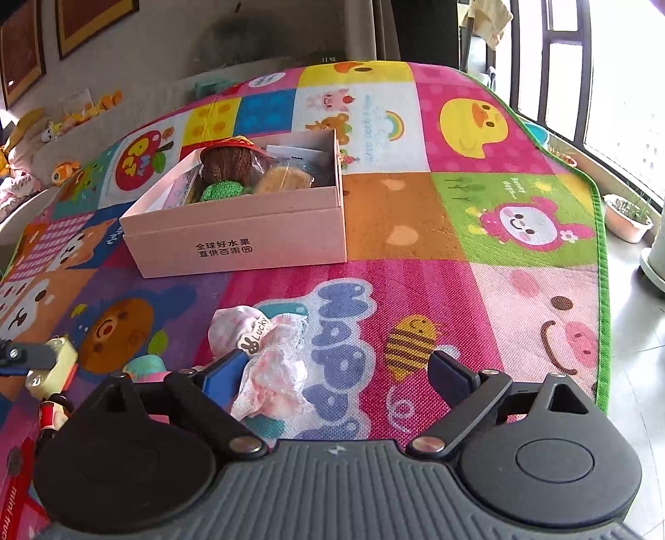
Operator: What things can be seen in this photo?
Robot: A box with several items in it, a crumpled piece of fabric, small toys, a patterned mat, potted plants by a window and a black gripper.
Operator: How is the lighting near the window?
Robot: Very bright and overexposed
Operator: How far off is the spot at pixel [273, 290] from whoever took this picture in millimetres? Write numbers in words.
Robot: two hundred thirty-six millimetres
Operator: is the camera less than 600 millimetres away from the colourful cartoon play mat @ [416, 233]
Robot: yes
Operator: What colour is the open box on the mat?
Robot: Pale pink
